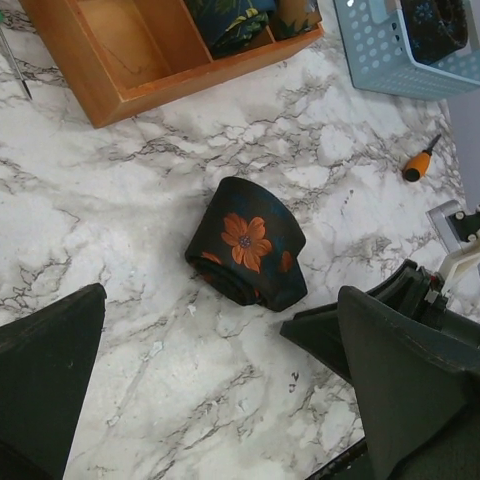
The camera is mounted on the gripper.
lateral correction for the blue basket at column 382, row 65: Right 184 mm.
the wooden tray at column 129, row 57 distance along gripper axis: 222 mm.
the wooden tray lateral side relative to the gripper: Left.
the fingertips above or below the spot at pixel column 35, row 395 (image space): Above.
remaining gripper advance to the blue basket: 394 mm.
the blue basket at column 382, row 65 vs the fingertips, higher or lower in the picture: Higher.
